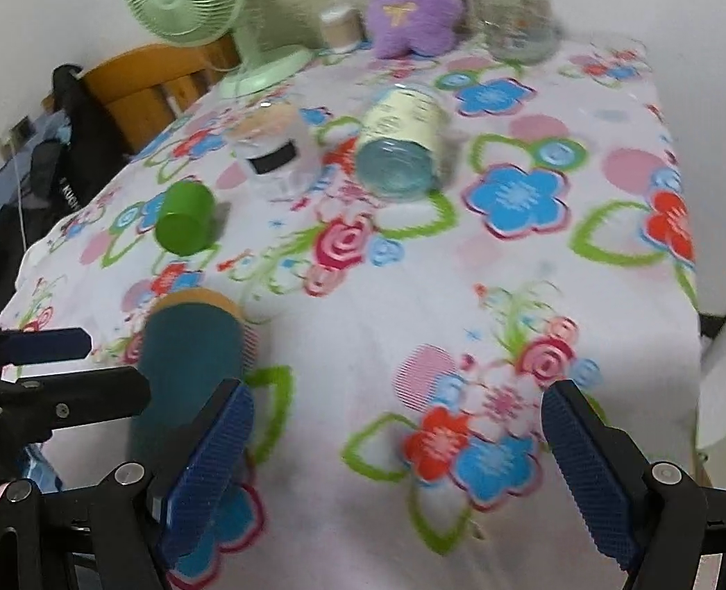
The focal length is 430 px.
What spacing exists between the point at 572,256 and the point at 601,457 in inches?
7.64

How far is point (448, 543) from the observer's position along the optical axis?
0.539 feet

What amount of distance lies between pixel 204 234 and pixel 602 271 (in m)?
0.31

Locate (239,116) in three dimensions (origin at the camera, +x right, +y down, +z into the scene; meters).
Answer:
(-0.180, -0.251, 0.555)

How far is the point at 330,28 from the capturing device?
59.4 cm

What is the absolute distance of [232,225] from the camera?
0.37 m

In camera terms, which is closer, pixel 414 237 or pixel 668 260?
pixel 668 260

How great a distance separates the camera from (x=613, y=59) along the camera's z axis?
0.40 metres

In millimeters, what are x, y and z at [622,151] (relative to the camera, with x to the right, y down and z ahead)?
(213, -117, 291)

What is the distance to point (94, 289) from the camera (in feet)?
1.26

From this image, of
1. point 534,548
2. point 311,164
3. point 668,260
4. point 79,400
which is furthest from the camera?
point 311,164

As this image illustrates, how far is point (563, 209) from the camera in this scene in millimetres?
269

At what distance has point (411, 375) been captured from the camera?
226mm

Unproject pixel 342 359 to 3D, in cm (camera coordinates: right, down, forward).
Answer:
(-1.2, 3.7, 24.6)

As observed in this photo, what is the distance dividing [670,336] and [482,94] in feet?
1.07

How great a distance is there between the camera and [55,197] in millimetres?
921

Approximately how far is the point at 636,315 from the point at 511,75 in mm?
344

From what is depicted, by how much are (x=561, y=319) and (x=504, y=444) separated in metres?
0.08

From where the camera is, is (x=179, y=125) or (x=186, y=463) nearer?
(x=186, y=463)

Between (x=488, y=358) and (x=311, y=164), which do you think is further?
(x=311, y=164)

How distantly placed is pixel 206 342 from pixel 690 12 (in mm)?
688

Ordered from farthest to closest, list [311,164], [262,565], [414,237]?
[311,164] > [414,237] > [262,565]

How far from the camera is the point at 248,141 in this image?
1.045 feet
